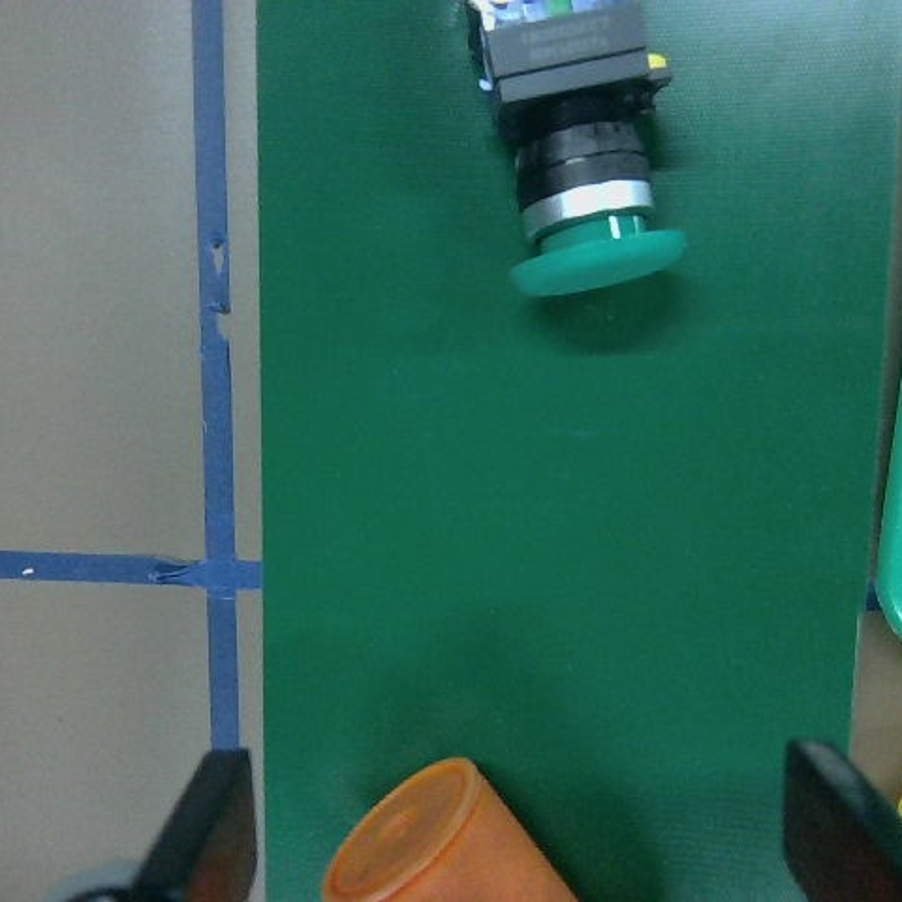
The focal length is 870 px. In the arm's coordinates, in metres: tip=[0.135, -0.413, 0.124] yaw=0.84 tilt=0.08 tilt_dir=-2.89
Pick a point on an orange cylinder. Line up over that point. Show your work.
Orange cylinder: at (442, 840)
Going straight down, the gripper lands at: (512, 665)
Gap right in the image: about -0.016 m
Gap up in the image: about -0.030 m
Image right, in the arm's axes = (cos(yaw), sin(yaw)) = (cos(0.84), sin(0.84)) = (0.667, 0.745)
Image up, in the arm's axes = (-sin(yaw), cos(yaw)) = (-0.745, 0.667)
Move = gap right * image right + gap up * image up = -0.016 * (0.667, 0.745) + (-0.030) * (-0.745, 0.667) = (0.012, -0.032) m
Goal = tip + move = (0.135, -0.413) + (0.012, -0.032) = (0.147, -0.445) m
Length of the move = sqrt(0.012^2 + (-0.032)^2) = 0.034 m
Lined up to begin with (within 0.02 m)? 0.034 >= 0.02, so no
